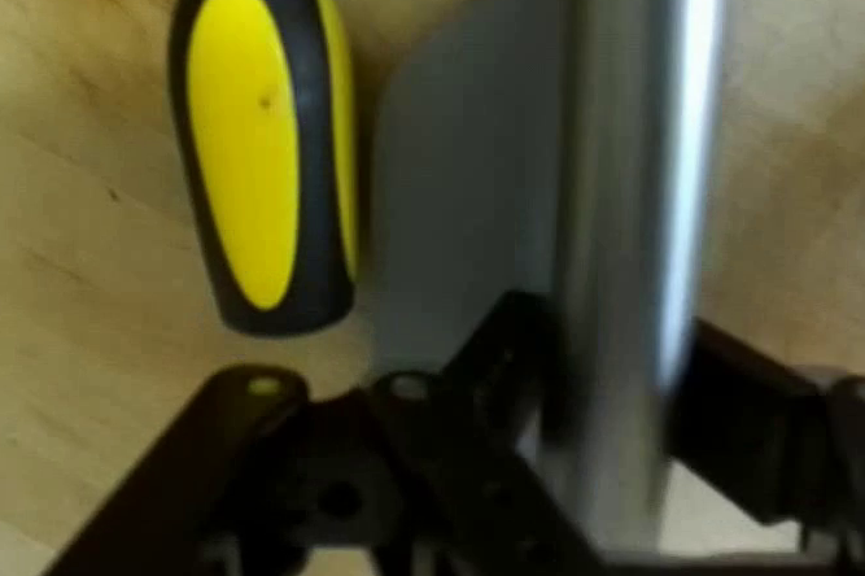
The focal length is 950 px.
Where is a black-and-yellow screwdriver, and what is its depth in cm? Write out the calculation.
Location: (261, 53)
Edges: (168, 57), (347, 46)
Size in the image = sqrt((347 - 168)**2 + (57 - 46)**2) = 179 px
Real size ~ 2.7 cm
Depth = focal length * real size / size in the image = 950 * 2.7 / 179 = 14.3 cm
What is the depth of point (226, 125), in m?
0.142
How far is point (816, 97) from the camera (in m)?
0.150
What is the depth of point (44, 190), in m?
0.187
